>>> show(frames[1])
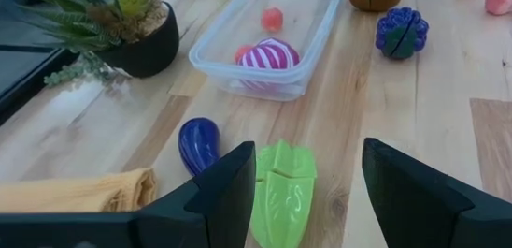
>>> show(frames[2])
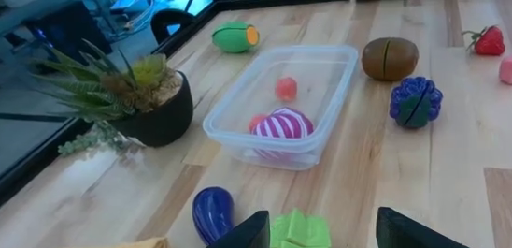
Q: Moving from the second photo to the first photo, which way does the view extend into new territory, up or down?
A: down
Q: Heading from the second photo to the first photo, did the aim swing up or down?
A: down
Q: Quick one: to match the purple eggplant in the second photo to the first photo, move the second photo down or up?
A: up
